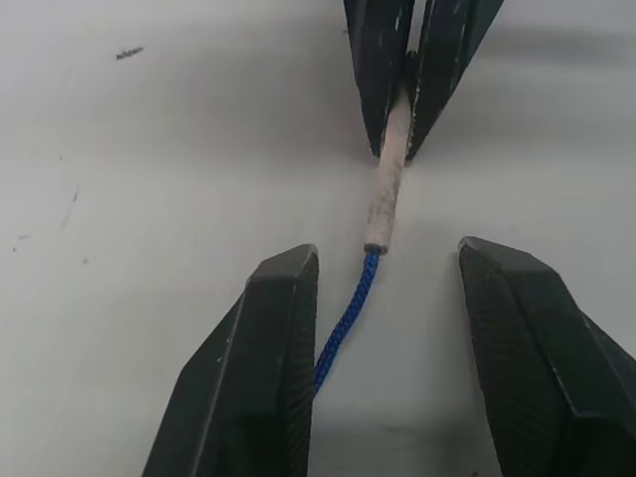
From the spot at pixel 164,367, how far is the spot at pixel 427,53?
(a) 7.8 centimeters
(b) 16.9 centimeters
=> a
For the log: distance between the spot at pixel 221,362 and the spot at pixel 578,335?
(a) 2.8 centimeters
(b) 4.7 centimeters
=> b
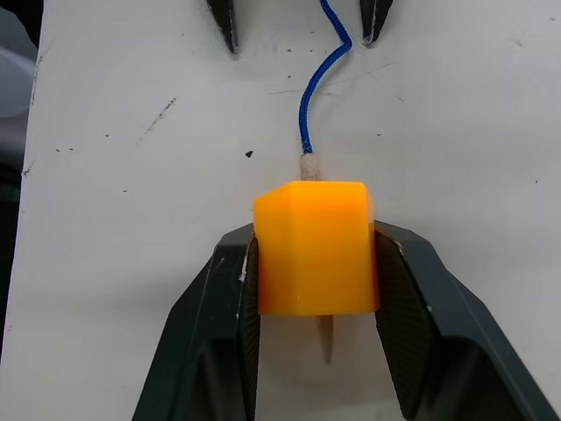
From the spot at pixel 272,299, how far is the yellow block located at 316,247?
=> 1.6 centimeters
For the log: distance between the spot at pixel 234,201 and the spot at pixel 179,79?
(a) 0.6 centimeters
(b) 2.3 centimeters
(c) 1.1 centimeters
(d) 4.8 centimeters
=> d
